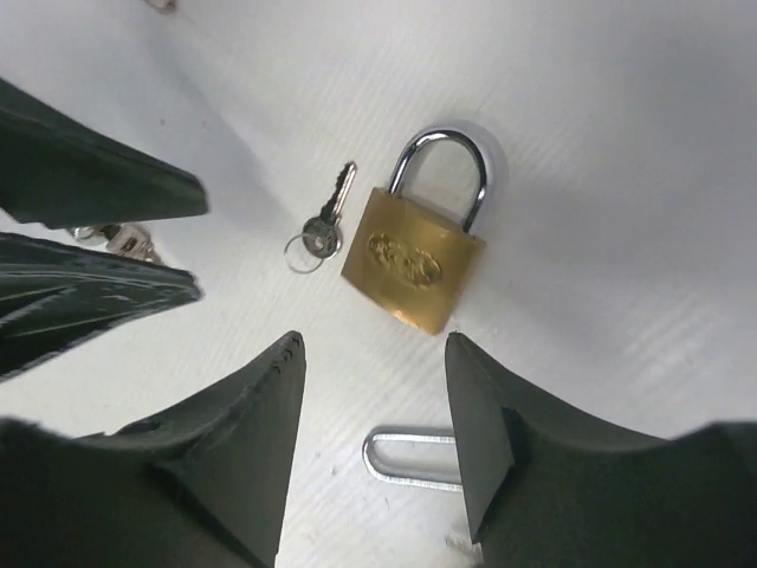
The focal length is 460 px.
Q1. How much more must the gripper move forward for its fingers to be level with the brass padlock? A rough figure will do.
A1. 3 centimeters

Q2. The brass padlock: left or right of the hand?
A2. right

